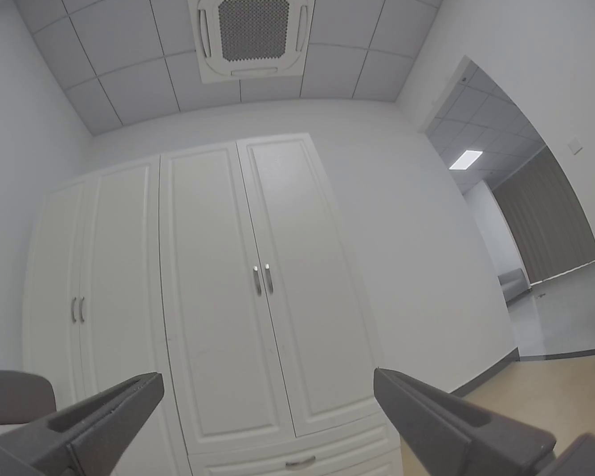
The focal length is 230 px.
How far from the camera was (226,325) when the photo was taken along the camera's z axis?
0.766 m

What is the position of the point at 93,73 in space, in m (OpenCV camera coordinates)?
(-1.591, -1.418, 1.219)

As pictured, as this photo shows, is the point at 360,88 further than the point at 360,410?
Yes

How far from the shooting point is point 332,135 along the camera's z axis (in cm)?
207.1

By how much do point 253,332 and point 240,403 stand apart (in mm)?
261

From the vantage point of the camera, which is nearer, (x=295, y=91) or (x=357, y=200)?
(x=357, y=200)

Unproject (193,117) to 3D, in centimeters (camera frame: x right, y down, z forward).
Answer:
(-95.4, -117.8, 194.7)

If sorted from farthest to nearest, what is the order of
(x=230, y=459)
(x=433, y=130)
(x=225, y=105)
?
(x=433, y=130) → (x=225, y=105) → (x=230, y=459)

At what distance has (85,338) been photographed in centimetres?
62.5

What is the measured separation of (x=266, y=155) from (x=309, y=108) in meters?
1.452

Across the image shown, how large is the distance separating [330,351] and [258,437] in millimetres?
402

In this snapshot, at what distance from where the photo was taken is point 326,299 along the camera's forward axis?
0.869 m

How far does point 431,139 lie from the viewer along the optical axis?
3274 mm

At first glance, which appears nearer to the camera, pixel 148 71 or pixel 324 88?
pixel 148 71

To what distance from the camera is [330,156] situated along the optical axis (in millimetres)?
1940

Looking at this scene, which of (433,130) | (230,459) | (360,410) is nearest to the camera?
(230,459)

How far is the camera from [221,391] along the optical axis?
0.667 meters

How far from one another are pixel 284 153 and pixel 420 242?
4.155 ft

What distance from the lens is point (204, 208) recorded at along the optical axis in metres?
0.942

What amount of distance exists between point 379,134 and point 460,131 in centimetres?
225.4

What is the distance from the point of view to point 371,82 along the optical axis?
2258mm

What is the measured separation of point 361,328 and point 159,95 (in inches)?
93.55

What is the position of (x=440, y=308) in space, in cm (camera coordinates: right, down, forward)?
(106.7, 49.2, 153.8)
